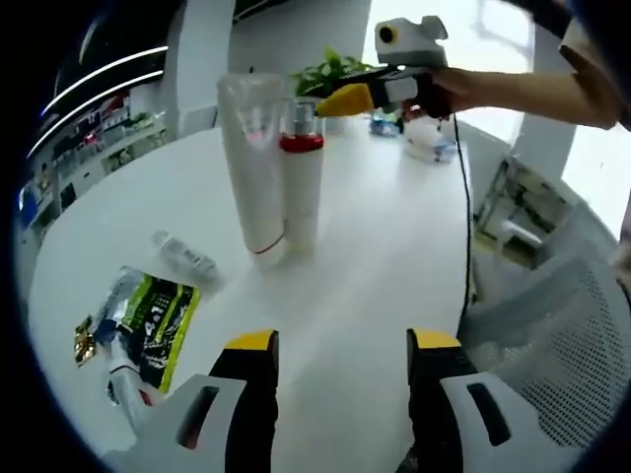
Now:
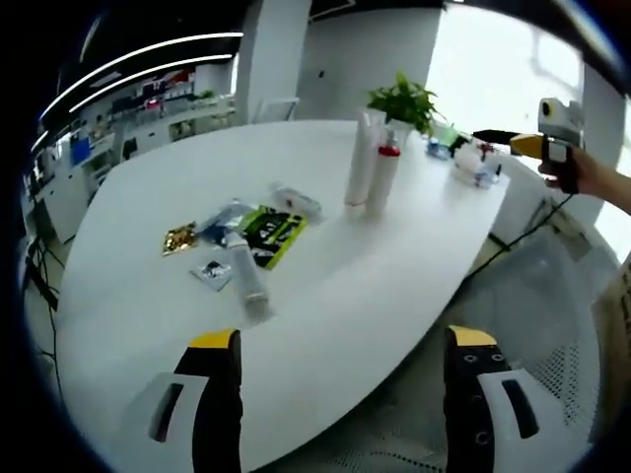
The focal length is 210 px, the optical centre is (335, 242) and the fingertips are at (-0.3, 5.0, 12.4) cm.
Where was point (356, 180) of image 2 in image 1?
[249, 215]
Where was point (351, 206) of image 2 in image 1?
[257, 254]
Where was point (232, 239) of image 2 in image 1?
[110, 357]
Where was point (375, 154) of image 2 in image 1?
[276, 154]
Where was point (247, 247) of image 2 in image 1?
[128, 369]
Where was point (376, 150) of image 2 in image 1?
[276, 147]
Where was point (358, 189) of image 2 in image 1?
[258, 228]
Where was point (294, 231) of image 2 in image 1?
[184, 315]
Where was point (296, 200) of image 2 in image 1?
[180, 261]
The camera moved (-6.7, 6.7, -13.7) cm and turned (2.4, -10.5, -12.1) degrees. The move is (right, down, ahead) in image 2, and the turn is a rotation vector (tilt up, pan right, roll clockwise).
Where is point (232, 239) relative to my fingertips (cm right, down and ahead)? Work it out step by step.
In image 1: (110, 357)
Lens distortion: too large to triangulate
Depth ≈ 24.6 cm
Right of the camera ≈ -13.3 cm
Down from the camera ≈ -0.3 cm
From the fingertips = (right, down, depth) - fingertips = (-13.3, -0.3, 24.6) - (-0.3, 5.0, 12.4) = (-13.0, -5.3, 12.2) cm
Between the fingers? no
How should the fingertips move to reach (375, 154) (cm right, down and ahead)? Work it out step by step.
In image 1: (276, 154)
Lens distortion: too large to triangulate
Depth ≈ 29.7 cm
Right of the camera ≈ 6.0 cm
Down from the camera ≈ -13.5 cm
From the fingertips = (right, down, depth) - fingertips = (6.0, -13.5, 29.7) - (-0.3, 5.0, 12.4) = (6.3, -18.5, 17.3) cm
Between the fingers? no
